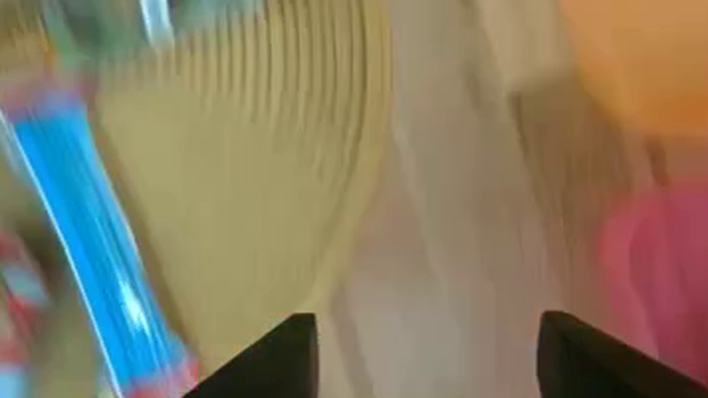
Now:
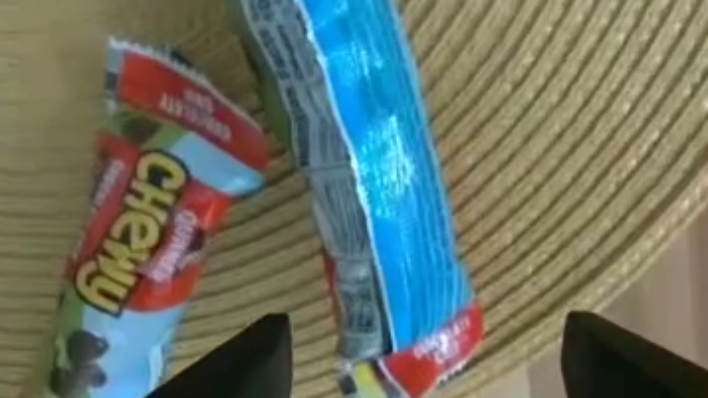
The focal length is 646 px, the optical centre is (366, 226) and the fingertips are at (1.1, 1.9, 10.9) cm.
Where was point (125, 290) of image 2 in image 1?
out of view
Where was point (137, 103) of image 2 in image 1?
out of view
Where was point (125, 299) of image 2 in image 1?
out of view
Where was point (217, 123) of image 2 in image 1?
[31, 270]
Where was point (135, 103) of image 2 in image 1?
out of view
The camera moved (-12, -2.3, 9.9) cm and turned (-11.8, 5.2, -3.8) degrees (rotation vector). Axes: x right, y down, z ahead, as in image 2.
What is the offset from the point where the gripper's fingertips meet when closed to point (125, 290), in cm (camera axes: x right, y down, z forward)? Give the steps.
Match in image 1: out of view, so can't triangulate
Depth by eye ≈ 13.5 cm
Right of the camera = (x - centre x) × depth / focal length = (125 - 366) × 13.5 / 646 = -5.0 cm
Down from the camera = (y - centre y) × depth / focal length = (290 - 226) × 13.5 / 646 = 1.3 cm
Offset = (right, down, depth) - fingertips = (-5.0, 1.3, 13.5) - (1.1, 1.9, 10.9) = (-6.1, -0.6, 2.6) cm
Would the fingertips close on that exact spot? no
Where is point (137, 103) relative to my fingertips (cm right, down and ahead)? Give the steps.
Match in image 1: out of view, so can't triangulate
Depth by eye ≈ 13.9 cm
Right of the camera = (x - centre x) × depth / focal length = (137 - 366) × 13.9 / 646 = -4.9 cm
Down from the camera = (y - centre y) × depth / focal length = (103 - 226) × 13.9 / 646 = -2.6 cm
Offset = (right, down, depth) - fingertips = (-4.9, -2.6, 13.9) - (1.1, 1.9, 10.9) = (-6.0, -4.5, 3.0) cm
Would the fingertips close on that exact spot? no
